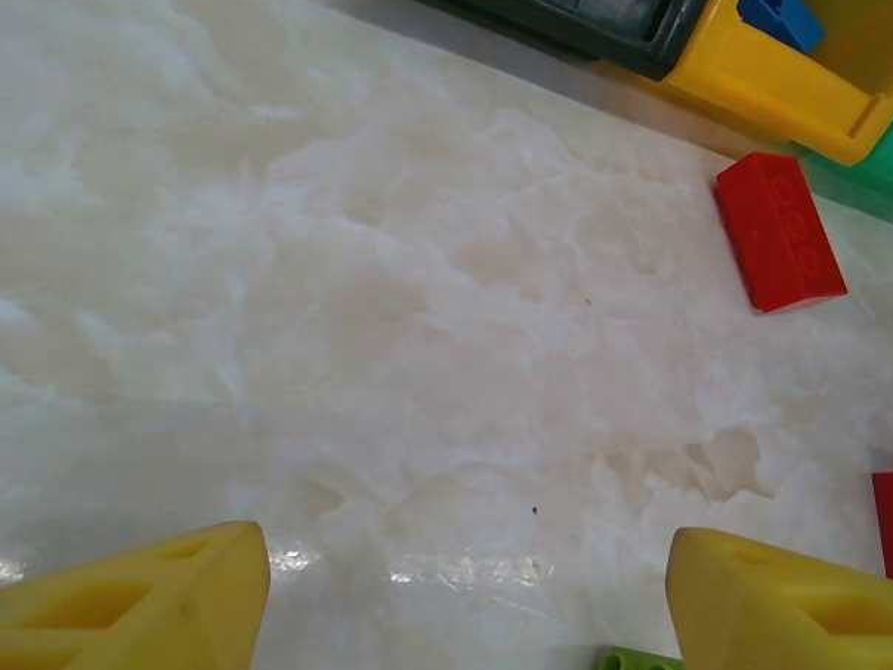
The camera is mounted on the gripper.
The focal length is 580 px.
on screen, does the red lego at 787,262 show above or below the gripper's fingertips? above
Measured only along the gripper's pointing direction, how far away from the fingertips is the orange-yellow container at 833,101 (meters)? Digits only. 0.196
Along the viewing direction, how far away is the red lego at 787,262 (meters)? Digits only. 0.227
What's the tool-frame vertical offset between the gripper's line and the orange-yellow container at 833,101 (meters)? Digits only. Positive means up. 0.057
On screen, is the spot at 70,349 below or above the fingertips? above
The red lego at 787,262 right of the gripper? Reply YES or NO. YES
